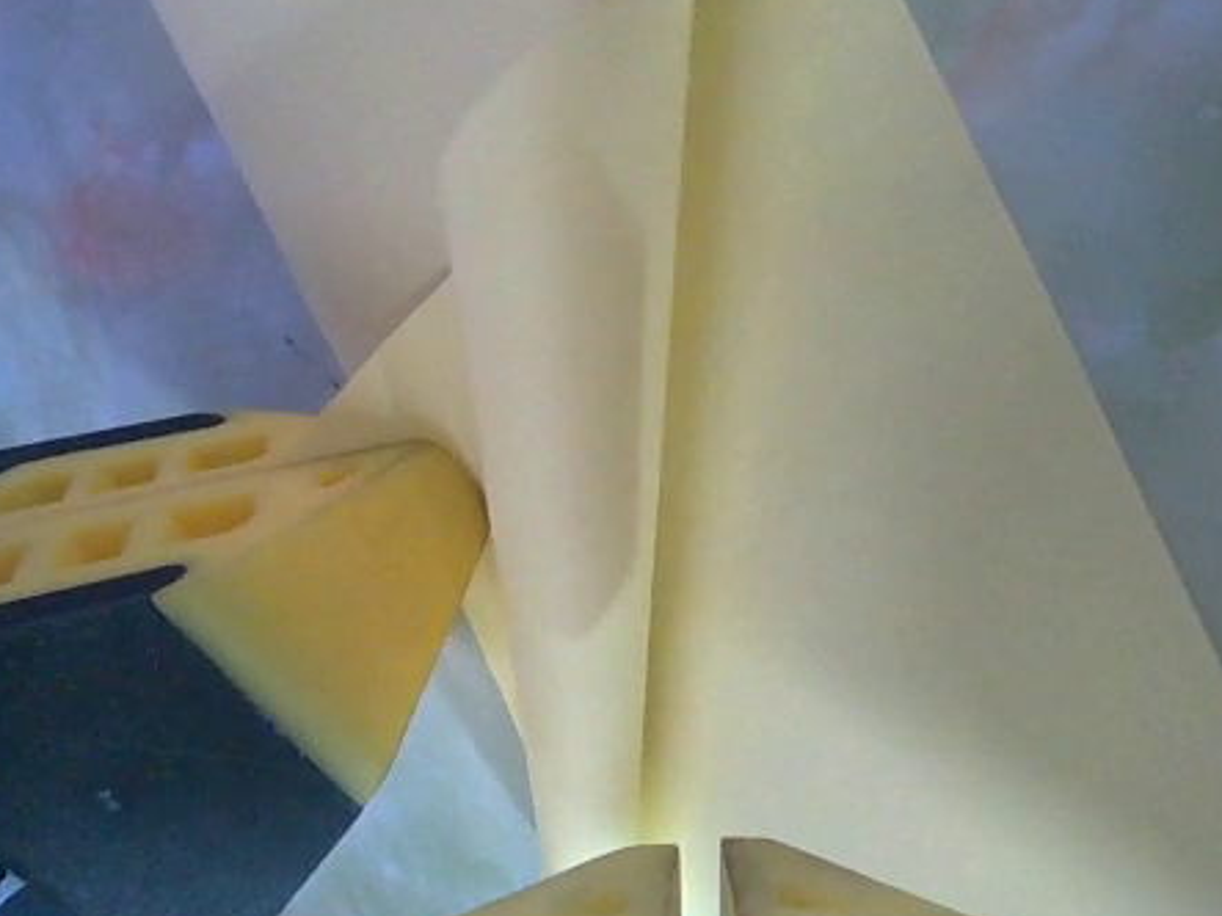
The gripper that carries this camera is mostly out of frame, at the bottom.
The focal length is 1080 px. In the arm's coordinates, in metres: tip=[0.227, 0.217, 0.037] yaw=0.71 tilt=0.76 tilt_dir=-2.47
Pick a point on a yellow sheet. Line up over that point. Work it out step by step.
Yellow sheet: pixel (834, 594)
Spot straight below the gripper: (870, 753)
Offset right in the picture ≈ -0.005 m
Offset up in the picture ≈ 0.017 m
Picture right, in the arm's axes = (cos(yaw), sin(yaw)) = (cos(0.71), sin(0.71)) = (0.758, 0.652)
Picture up, in the arm's axes = (-sin(yaw), cos(yaw)) = (-0.652, 0.758)
Move = offset right × picture right + offset up × picture up = -0.005 × (0.758, 0.652) + 0.017 × (-0.652, 0.758) = (-0.015, 0.010) m
Target = tip + move = (0.227, 0.217) + (-0.015, 0.010) = (0.212, 0.227) m
Length of the move = √((-0.015)² + 0.010²) = 0.018 m
Lined up before moving (within 0.02 m)? 0.018 < 0.02, so yes
